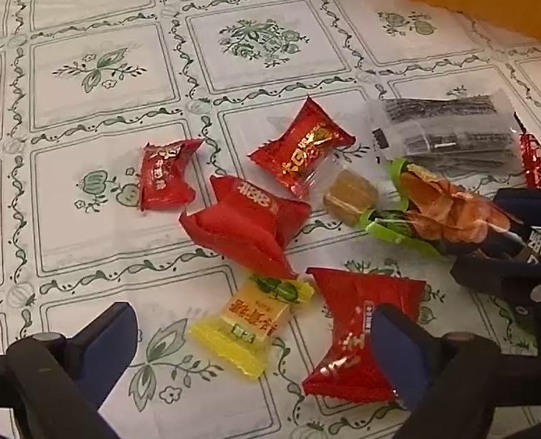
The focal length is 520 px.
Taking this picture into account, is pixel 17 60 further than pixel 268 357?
Yes

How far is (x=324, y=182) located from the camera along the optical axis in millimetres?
245

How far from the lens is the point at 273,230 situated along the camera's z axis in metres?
0.192

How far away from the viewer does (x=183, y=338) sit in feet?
0.664

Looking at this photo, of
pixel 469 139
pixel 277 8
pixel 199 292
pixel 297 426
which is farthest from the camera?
pixel 277 8

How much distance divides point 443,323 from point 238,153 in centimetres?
12.6

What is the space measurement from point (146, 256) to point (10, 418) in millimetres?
91

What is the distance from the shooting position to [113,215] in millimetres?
230

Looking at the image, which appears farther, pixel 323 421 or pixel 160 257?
pixel 160 257

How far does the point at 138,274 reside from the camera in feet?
0.708

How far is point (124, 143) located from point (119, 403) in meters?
0.129

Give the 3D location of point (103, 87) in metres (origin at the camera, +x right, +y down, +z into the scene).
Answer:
(-0.093, -0.073, 0.272)

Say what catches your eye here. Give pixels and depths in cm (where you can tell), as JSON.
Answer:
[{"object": "black-grey sachet", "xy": [441, 135], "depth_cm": 23.9}, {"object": "brown cube candy", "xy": [349, 194], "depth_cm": 23.1}, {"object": "yellow candy", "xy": [249, 326], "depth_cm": 19.5}, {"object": "red packet", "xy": [360, 343]}]

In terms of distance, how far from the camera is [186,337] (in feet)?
0.666

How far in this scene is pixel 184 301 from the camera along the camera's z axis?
0.212m

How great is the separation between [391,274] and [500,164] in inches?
3.55

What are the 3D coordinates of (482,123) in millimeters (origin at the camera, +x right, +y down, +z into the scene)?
(108, -48, 247)

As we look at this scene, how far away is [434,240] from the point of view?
206mm
